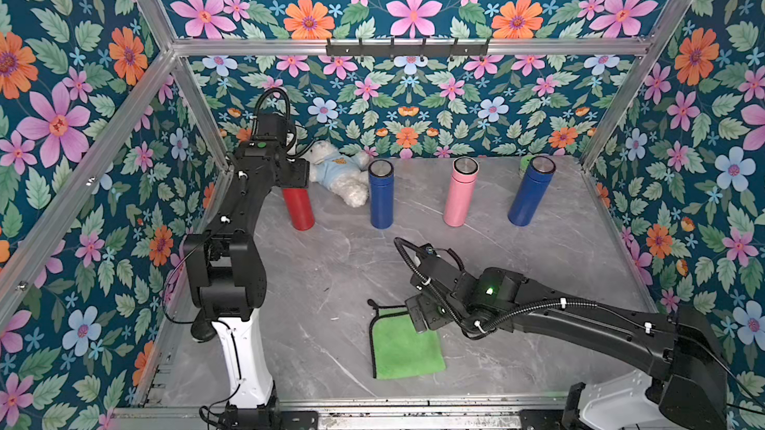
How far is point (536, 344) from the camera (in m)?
0.87
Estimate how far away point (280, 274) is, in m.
0.98
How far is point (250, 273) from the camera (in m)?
0.54
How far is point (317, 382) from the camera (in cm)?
81.9
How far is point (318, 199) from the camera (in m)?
1.13
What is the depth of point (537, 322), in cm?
49.7
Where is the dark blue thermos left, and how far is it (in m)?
(381, 181), 0.918 m
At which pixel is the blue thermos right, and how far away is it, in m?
(532, 190), 0.967 m
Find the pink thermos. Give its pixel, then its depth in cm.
(460, 191), 96.5 cm
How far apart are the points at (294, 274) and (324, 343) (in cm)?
19.9
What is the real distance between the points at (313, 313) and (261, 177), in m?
0.42
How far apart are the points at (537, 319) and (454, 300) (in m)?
0.12
